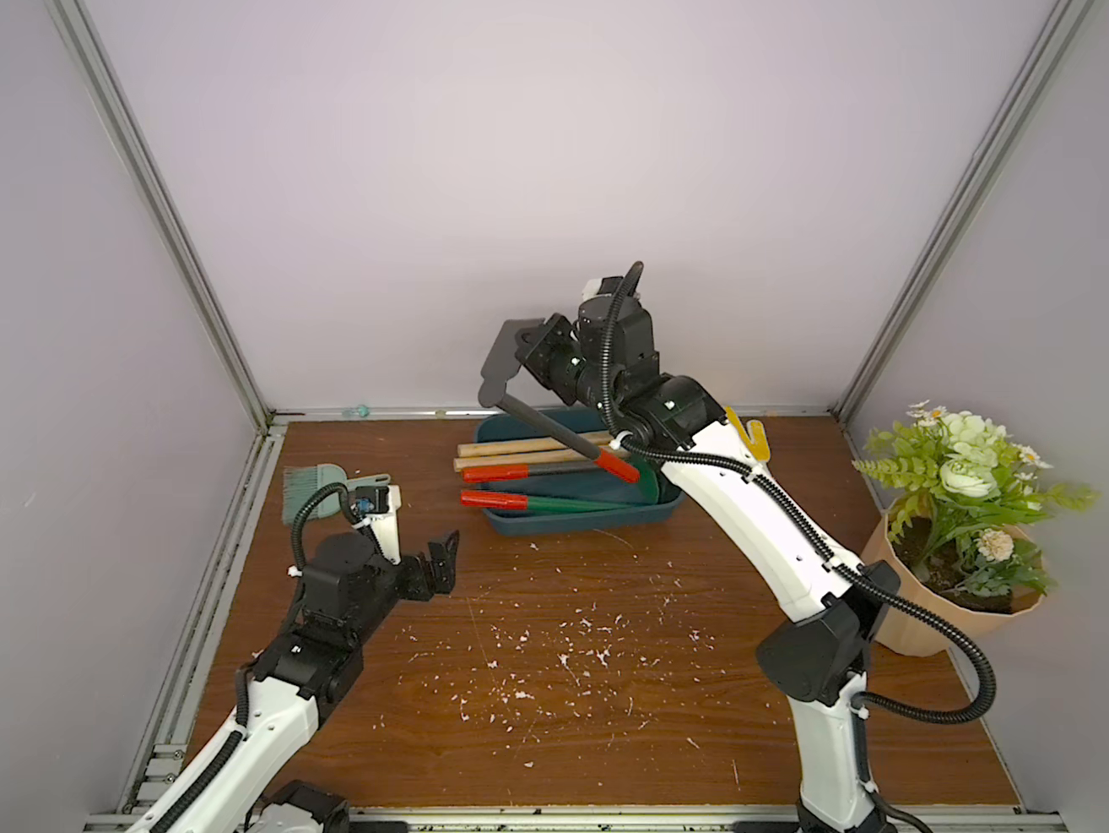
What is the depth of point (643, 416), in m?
0.555
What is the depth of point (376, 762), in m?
0.827
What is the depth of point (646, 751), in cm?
82.9
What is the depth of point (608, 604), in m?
0.971
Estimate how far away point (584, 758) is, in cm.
81.9
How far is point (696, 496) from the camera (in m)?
0.563
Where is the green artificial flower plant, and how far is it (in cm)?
(964, 498), 73.3 cm
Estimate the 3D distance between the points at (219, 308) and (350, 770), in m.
0.787
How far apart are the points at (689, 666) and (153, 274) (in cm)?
104.0
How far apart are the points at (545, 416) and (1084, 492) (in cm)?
64.9
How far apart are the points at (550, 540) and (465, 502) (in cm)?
16.6
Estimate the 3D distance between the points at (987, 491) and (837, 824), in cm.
42.0
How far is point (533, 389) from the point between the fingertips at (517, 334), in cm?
8.5
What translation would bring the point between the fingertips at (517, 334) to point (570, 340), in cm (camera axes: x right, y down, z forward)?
5.7, 2.5, -8.6
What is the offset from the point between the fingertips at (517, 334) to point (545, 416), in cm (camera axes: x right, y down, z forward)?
3.8, 9.6, 7.0
